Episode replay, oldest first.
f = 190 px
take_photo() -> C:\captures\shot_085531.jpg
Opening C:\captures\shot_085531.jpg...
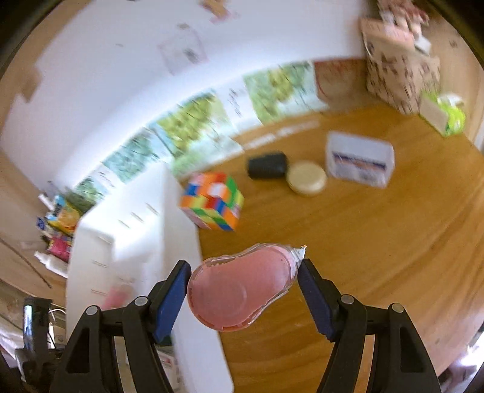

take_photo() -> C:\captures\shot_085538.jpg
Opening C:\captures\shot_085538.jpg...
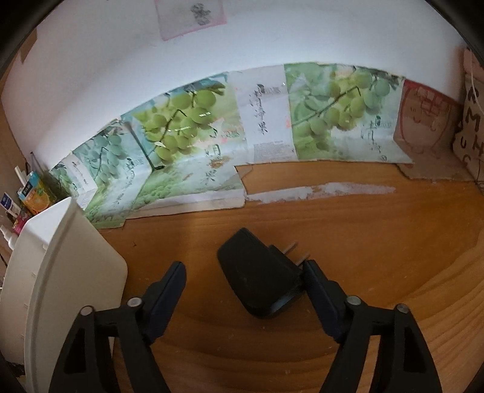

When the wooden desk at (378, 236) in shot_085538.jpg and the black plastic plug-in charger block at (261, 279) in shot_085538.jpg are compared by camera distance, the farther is the wooden desk.
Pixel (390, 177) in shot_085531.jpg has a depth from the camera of 21.1 centimeters.
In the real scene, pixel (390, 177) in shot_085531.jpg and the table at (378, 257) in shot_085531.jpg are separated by 12.9 centimeters, point to point.
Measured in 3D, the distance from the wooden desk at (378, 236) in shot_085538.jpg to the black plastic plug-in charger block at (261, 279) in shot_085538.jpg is 10.4 centimeters.
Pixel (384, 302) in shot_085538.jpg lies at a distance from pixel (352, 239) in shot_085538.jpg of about 5.7 centimeters.
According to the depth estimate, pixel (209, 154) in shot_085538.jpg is 24.8 centimeters from the camera.
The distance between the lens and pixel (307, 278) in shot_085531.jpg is 9.8 centimeters.
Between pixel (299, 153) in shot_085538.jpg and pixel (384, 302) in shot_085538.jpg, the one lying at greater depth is pixel (299, 153) in shot_085538.jpg.
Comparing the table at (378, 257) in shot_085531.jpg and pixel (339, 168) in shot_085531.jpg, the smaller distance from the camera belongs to the table at (378, 257) in shot_085531.jpg.
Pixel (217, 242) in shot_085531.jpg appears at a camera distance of 24.8 centimeters.
